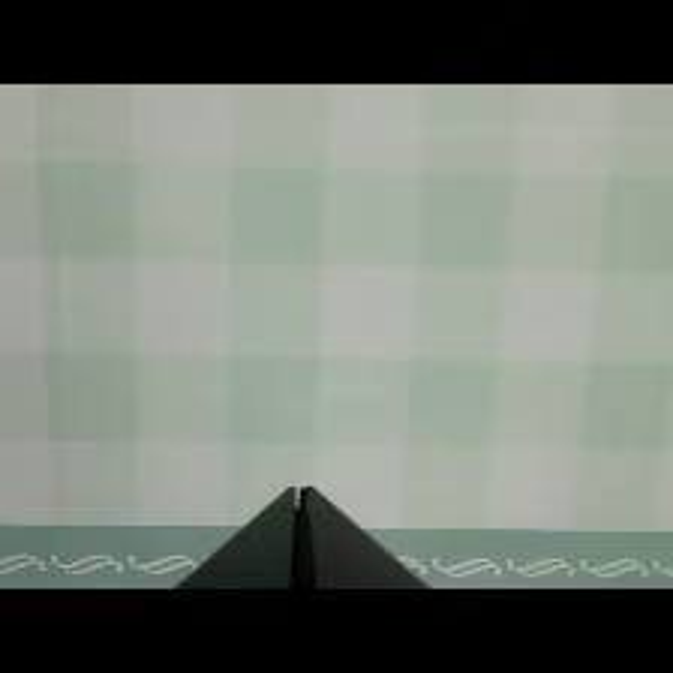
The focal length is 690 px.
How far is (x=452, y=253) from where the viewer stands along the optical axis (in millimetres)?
309

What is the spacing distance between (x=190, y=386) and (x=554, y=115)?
0.657ft

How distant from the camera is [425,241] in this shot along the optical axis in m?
0.308

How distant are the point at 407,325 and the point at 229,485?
11.1 centimetres

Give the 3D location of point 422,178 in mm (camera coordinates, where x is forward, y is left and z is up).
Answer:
(304, -57, 86)

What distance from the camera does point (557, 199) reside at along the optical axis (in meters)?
0.308

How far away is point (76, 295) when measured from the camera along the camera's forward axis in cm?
30.6

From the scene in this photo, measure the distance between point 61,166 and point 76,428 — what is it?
0.116 m

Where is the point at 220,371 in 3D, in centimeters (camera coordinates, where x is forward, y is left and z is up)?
(31.5, 3.3, 0.1)

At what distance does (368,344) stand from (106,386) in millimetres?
121

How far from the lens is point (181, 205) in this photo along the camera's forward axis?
0.301 m

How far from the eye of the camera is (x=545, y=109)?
0.301 meters

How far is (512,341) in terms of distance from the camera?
1.040 ft

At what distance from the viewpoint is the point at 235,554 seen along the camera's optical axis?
0.146 m

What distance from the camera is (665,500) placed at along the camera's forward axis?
33.6 cm

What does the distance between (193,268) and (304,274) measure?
0.163 ft

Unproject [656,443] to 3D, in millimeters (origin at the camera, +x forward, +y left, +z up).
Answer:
(331, -174, -33)

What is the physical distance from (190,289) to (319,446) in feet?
0.307
